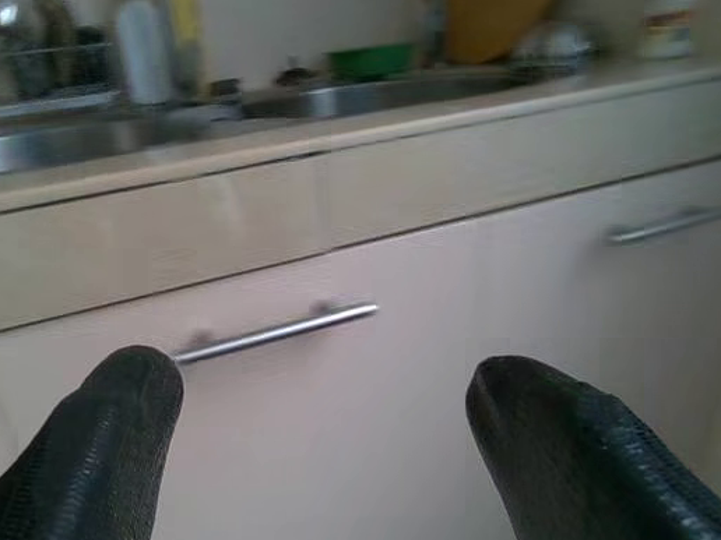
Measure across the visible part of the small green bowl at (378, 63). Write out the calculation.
True size ~ 13.0 cm
Opposite edges: (330, 69), (412, 59)
Apparent size = sqrt((412 - 330)**2 + (69 - 59)**2) = 83 px
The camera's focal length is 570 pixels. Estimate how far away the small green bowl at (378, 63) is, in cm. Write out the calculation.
Distance from the camera = focal length * true size / apparent size = 570 * 13.0 / 83 = 89.3 cm
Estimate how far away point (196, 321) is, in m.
0.39
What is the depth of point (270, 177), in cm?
36.3
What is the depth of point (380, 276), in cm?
43.3
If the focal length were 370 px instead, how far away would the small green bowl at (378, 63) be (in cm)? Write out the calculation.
Distance from the camera = focal length * true size / apparent size = 370 * 13.0 / 83 = 58.0 cm
